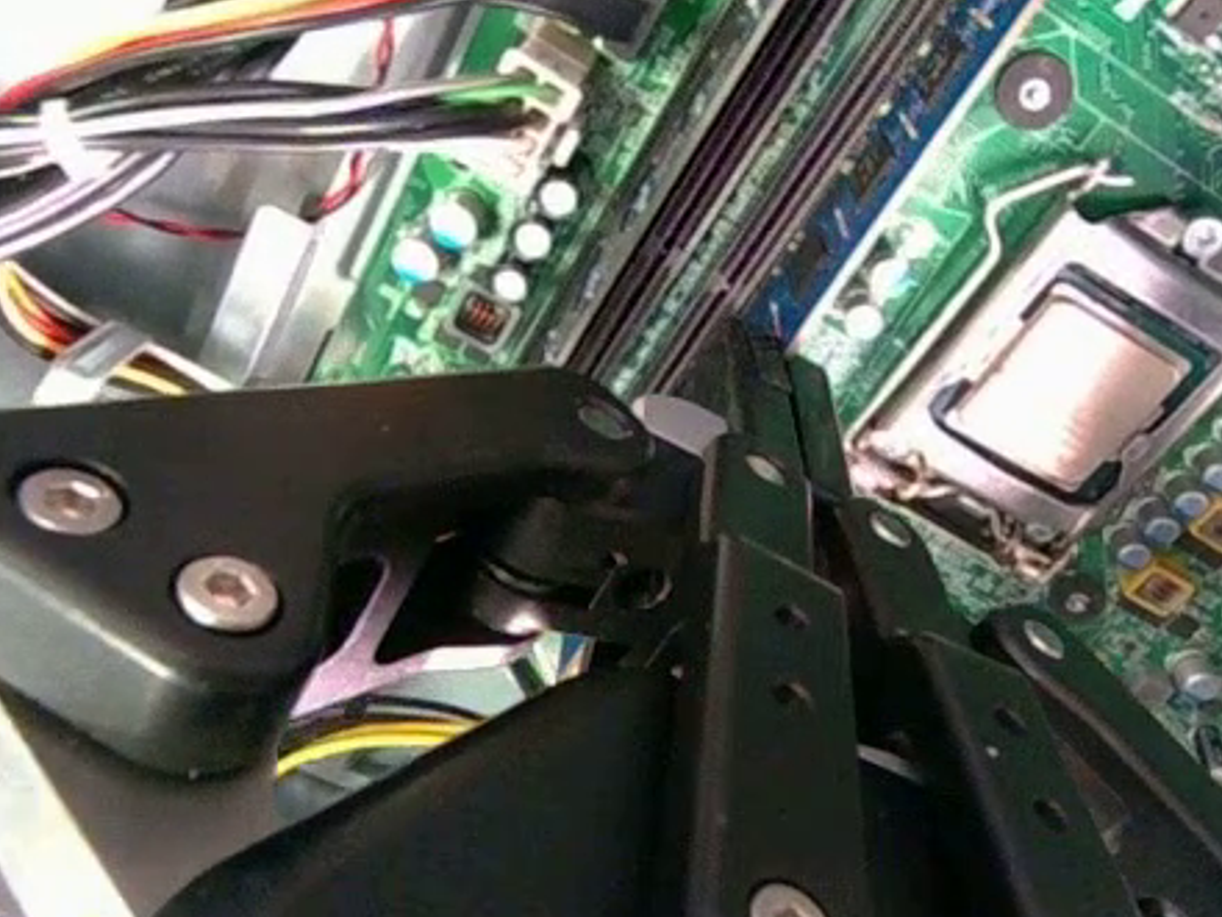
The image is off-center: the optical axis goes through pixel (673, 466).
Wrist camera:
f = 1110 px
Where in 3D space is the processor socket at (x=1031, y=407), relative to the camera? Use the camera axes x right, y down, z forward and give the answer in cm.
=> (6.4, -1.1, 19.7)
